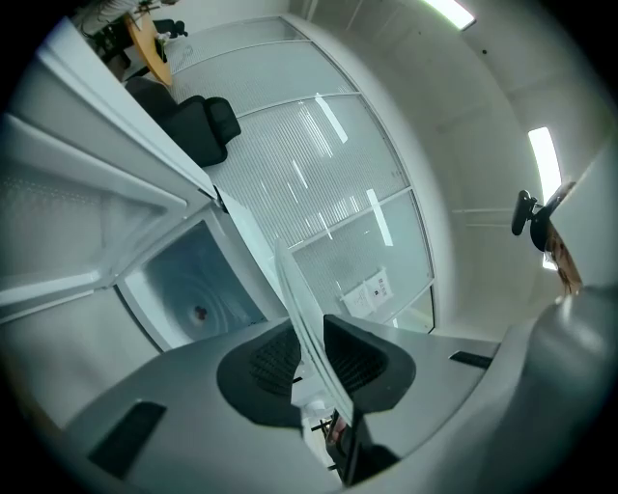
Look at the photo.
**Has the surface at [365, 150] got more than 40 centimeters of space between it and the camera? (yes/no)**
yes

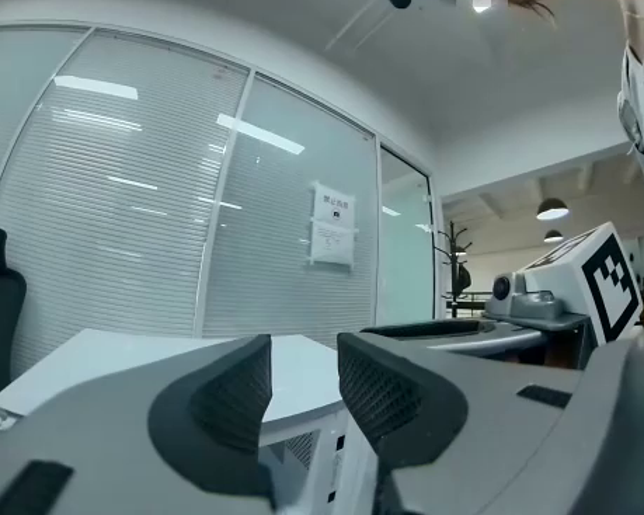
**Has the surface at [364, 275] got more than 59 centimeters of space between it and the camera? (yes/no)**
yes

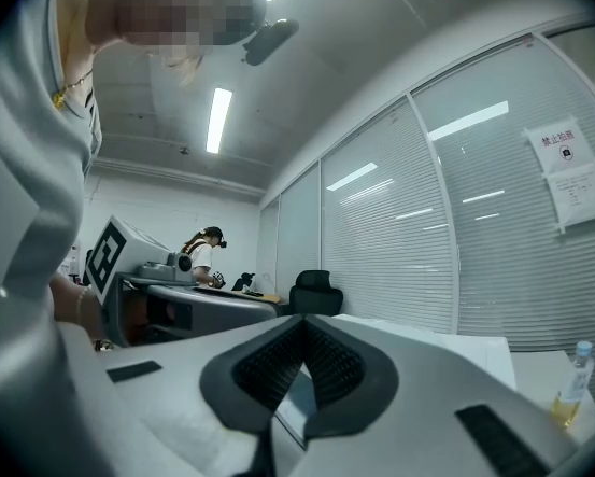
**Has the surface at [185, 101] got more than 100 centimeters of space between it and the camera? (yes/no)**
yes

